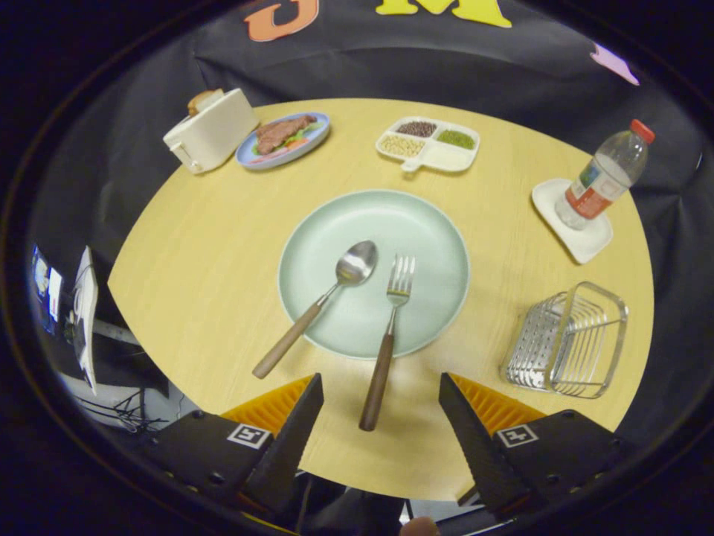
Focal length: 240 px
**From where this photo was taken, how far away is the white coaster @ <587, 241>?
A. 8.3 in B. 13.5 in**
A.

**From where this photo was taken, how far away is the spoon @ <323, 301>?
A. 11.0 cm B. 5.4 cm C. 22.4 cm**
C.

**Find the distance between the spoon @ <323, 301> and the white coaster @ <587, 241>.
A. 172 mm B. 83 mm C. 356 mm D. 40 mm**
C.

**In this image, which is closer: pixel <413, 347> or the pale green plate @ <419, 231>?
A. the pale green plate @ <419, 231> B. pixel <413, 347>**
B.

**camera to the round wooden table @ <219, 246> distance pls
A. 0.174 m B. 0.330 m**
B.

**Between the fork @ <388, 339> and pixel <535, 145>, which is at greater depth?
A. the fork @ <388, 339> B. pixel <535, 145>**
B.

